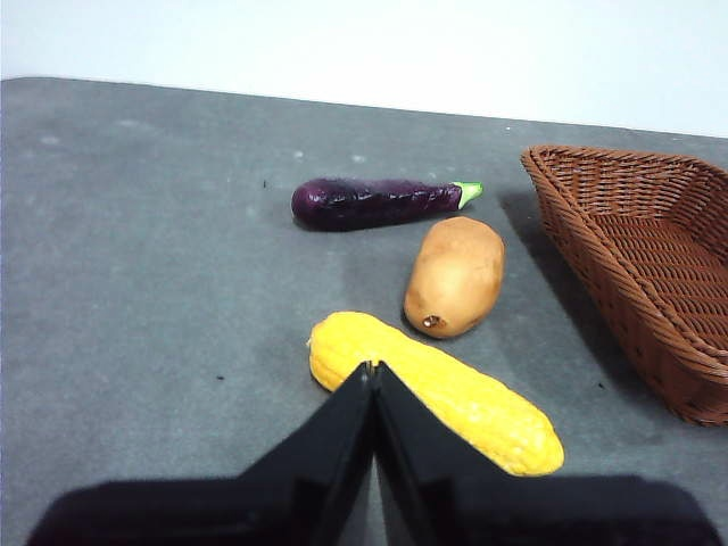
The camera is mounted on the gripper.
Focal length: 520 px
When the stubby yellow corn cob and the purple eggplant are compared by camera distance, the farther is the purple eggplant.
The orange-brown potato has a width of 5.4cm.
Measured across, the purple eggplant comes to 3.7cm.
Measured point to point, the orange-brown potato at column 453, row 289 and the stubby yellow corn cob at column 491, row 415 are 8.5cm apart.
